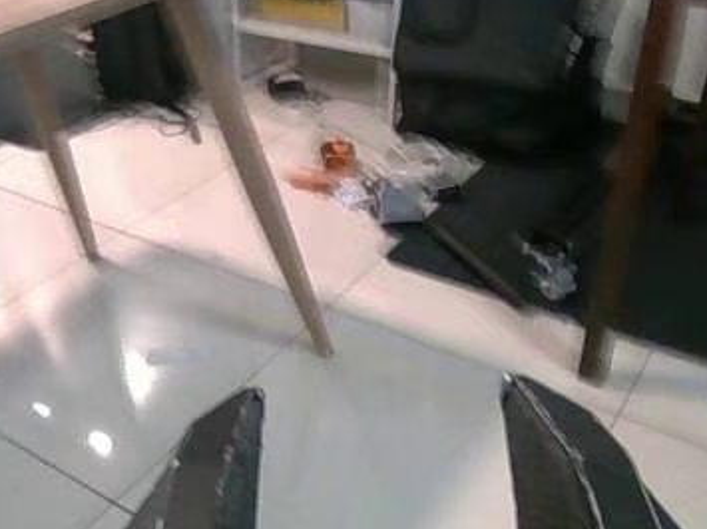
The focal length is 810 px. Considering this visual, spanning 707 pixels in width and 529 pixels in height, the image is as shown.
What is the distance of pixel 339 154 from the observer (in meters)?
1.798

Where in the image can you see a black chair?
[500,28]

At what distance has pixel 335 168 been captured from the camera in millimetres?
1792

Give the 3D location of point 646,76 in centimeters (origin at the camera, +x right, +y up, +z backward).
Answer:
(34.3, 22.1, -98.2)

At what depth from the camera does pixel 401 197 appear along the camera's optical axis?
163.6 centimetres

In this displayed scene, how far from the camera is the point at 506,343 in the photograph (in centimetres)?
130.3

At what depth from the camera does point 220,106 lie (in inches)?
41.19

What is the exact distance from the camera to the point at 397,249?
1528 mm

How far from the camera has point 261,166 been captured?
1.105 metres

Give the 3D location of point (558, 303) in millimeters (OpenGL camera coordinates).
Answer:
(342, -66, -1375)

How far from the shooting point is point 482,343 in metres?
1.304
